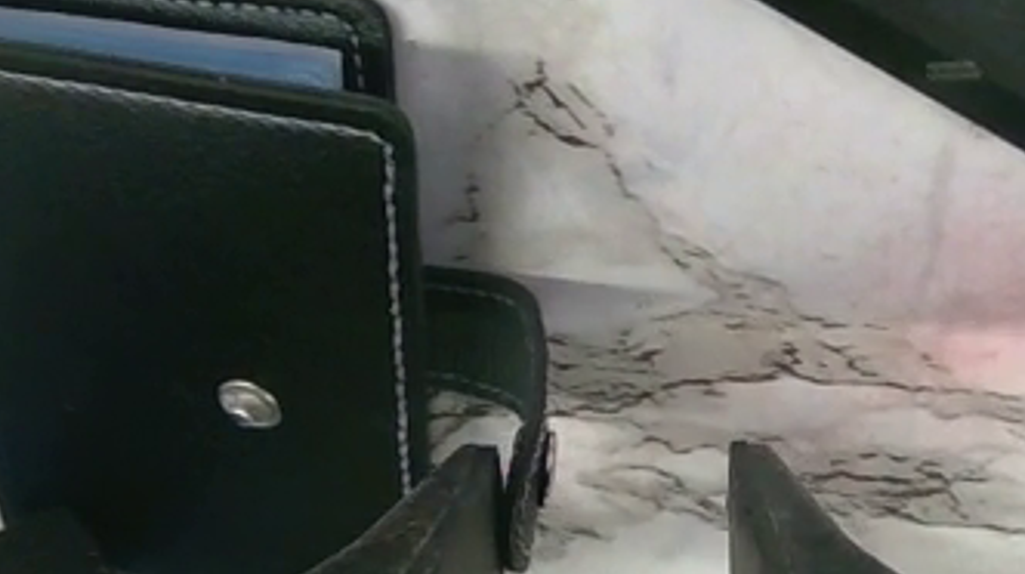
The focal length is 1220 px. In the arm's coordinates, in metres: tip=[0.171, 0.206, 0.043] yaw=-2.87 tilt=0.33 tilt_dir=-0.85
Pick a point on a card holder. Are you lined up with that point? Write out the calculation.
Card holder: at (143, 177)
Going straight down, the gripper lands at: (653, 328)
Error right in the picture: about -0.059 m
Error up in the picture: about 0.032 m
Picture right, in the arm's axes = (cos(yaw), sin(yaw)) = (cos(-2.87), sin(-2.87)) = (-0.963, -0.268)
Picture up, in the arm's axes = (-sin(yaw), cos(yaw)) = (0.268, -0.963)
Move = error right * picture right + error up * picture up = -0.059 * (-0.963, -0.268) + 0.032 * (0.268, -0.963) = (0.065, -0.015) m
New position = tip + move = (0.171, 0.206) + (0.065, -0.015) = (0.236, 0.191) m
Length of the move = sqrt(0.065^2 + (-0.015)^2) = 0.067 m
Lined up (within 0.02 m)? 0.067 >= 0.02, so no
